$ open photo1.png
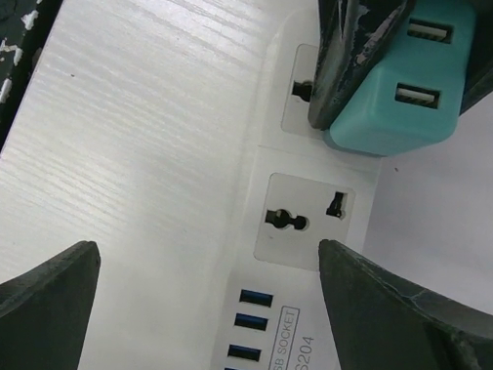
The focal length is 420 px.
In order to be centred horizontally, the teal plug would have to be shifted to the left.
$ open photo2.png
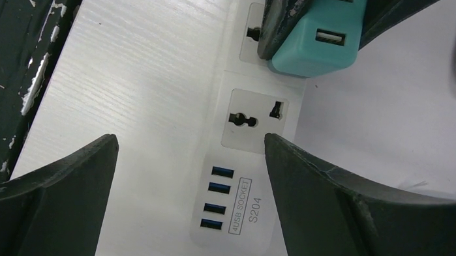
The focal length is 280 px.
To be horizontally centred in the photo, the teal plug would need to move left.
